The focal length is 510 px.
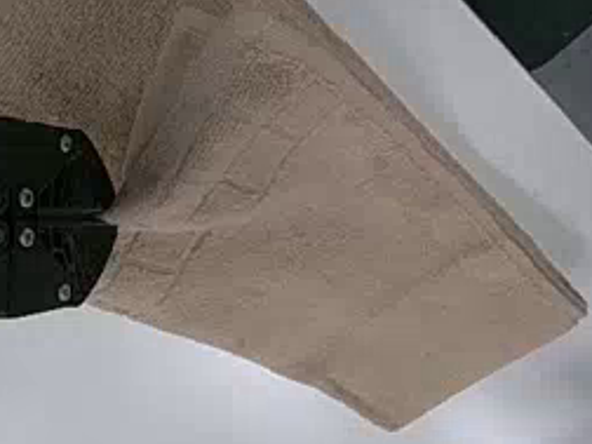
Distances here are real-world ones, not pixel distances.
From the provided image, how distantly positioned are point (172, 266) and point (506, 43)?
64.4cm

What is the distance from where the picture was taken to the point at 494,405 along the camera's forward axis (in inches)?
17.67

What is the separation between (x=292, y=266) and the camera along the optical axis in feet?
1.029

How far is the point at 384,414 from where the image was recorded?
0.399 m

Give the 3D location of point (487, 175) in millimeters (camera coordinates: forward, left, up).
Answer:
(305, -114, 28)

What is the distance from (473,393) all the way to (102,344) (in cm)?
30.3

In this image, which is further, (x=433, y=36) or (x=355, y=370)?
(x=355, y=370)

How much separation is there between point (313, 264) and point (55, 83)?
176 mm

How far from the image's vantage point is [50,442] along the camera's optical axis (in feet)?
1.382

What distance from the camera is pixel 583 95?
1207 mm

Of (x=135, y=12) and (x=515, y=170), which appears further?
(x=515, y=170)

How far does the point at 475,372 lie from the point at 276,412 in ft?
0.539

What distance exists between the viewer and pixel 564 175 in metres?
0.310

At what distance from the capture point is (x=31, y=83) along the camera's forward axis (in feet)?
0.816

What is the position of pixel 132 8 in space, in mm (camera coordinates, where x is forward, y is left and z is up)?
(230, 75, 98)

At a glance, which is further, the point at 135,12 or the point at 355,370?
the point at 355,370

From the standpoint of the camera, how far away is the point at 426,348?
0.363 m
